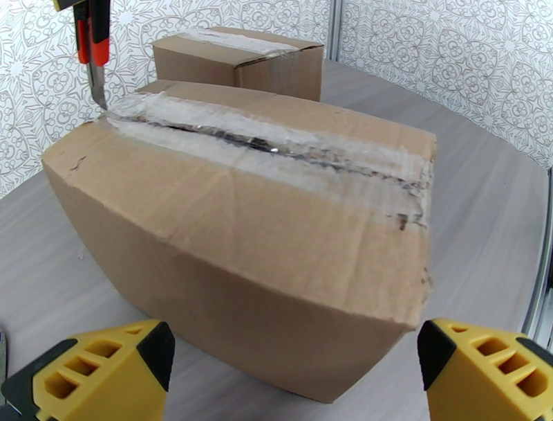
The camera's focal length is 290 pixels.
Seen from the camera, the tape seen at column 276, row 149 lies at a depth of 139 millimetres.
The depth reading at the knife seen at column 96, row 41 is 128 millimetres.
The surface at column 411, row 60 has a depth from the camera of 673 millimetres.
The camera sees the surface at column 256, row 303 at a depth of 100 millimetres.
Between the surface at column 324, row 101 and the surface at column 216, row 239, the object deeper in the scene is the surface at column 324, row 101.
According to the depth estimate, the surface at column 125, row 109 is 172 millimetres from the camera.
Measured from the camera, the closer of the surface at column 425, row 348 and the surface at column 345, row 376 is the surface at column 425, row 348.
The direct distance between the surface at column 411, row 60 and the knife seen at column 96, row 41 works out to 757 millimetres.
